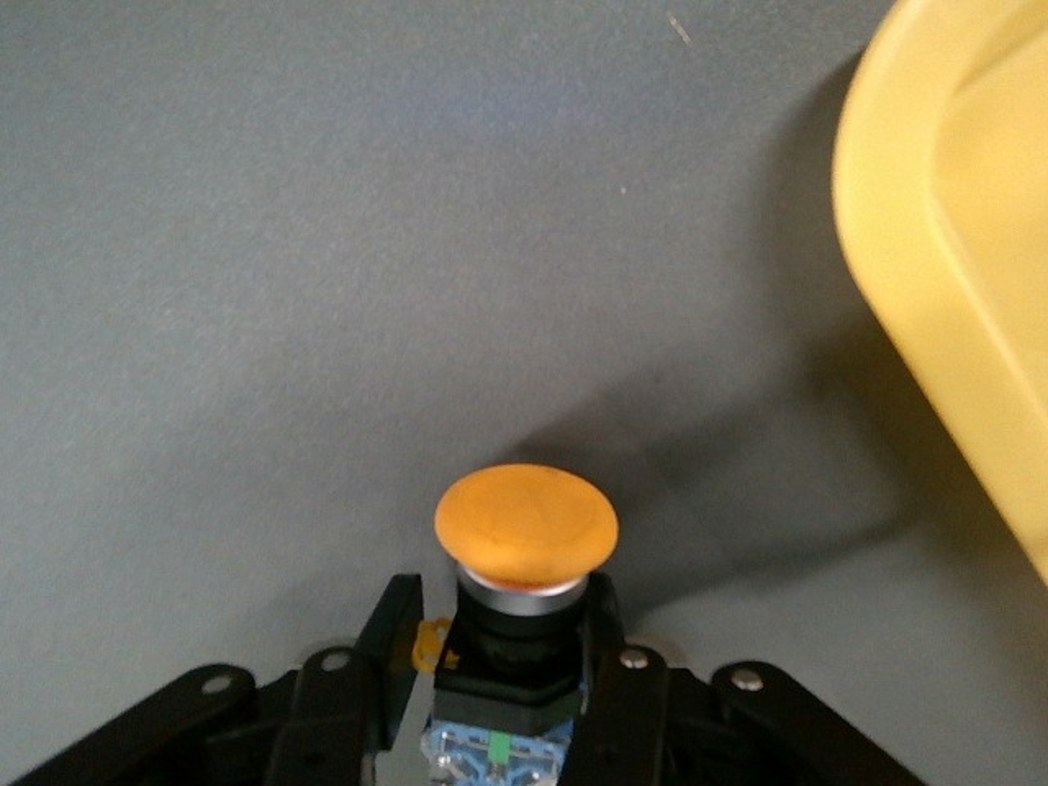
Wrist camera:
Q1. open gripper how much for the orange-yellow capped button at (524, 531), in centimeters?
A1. Roughly 3.7 centimeters.

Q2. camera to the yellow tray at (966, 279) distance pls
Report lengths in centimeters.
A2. 10.4 centimeters, roughly.

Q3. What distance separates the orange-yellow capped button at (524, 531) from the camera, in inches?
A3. Looks like 4.9 inches.

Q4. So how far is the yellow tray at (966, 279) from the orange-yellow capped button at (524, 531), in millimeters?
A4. 89 millimeters or so.

